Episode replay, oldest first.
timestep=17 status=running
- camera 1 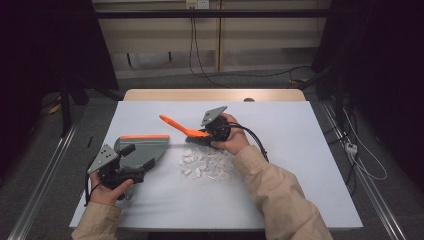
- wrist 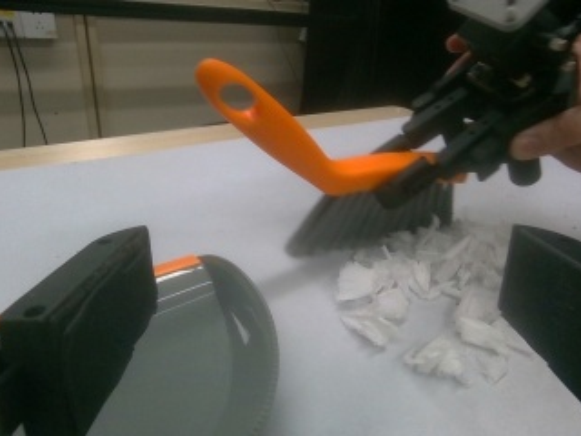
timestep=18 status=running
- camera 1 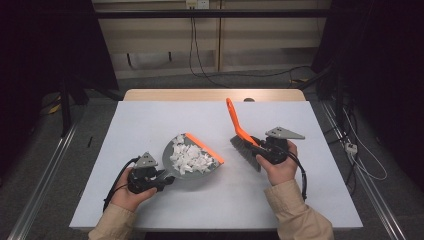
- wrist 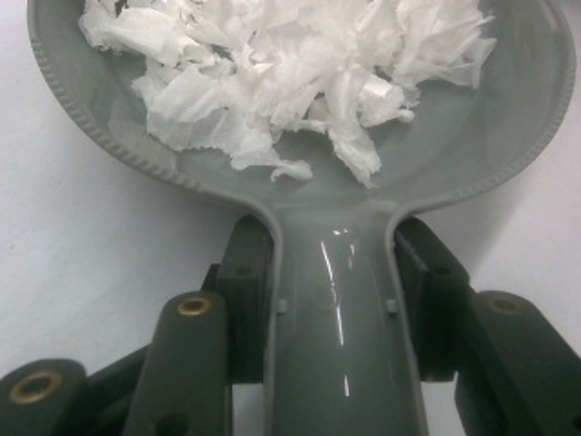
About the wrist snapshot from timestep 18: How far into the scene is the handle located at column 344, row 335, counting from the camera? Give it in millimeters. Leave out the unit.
76
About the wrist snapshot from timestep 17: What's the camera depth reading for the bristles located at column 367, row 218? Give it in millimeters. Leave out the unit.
294
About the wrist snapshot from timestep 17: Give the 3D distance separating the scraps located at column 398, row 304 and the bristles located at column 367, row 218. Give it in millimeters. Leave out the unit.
70
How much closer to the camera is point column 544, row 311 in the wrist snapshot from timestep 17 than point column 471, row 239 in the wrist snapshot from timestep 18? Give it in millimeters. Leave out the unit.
70
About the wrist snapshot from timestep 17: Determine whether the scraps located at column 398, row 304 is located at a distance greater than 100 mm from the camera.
yes
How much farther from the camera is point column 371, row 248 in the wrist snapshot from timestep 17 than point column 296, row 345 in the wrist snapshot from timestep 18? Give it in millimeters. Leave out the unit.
224
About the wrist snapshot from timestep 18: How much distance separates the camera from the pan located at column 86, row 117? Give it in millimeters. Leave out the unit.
90
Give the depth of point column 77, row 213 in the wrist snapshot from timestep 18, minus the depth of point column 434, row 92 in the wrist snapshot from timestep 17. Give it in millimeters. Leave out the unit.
-135
